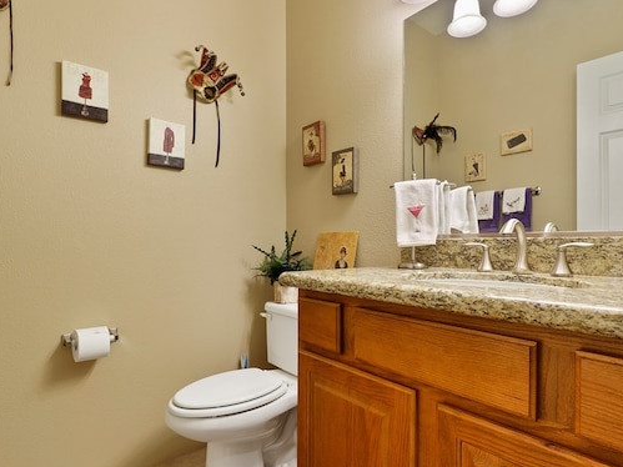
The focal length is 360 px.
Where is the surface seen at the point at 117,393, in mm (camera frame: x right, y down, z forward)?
(-804, 673, 1522)

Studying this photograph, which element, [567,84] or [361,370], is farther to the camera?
[567,84]

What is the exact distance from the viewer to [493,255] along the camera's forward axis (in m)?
1.14

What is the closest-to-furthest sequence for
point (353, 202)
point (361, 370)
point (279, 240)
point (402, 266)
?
1. point (361, 370)
2. point (402, 266)
3. point (353, 202)
4. point (279, 240)

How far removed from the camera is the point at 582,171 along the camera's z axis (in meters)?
0.98

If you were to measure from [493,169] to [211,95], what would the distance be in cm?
132

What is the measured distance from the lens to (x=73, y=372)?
4.71ft

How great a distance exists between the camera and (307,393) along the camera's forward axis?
943 mm

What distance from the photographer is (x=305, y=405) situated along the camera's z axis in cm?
94

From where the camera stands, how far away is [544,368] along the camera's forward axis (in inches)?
20.2

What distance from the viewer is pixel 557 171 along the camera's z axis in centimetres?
102

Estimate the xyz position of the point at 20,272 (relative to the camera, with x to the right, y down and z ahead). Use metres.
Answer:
(-1.04, 0.14, 1.35)

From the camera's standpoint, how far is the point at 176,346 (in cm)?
167

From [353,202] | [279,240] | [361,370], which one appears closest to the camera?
[361,370]

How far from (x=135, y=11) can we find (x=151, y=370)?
1553 millimetres

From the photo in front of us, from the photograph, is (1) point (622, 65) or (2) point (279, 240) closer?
(1) point (622, 65)

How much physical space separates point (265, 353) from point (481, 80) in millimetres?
1622

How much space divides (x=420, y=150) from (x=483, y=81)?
32 centimetres

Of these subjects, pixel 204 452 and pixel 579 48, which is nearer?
pixel 579 48

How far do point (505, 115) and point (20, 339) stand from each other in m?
1.86

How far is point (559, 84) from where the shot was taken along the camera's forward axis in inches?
40.8

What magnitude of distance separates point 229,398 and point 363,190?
3.28ft

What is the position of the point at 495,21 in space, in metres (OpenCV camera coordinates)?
(0.62, -0.72, 1.20)
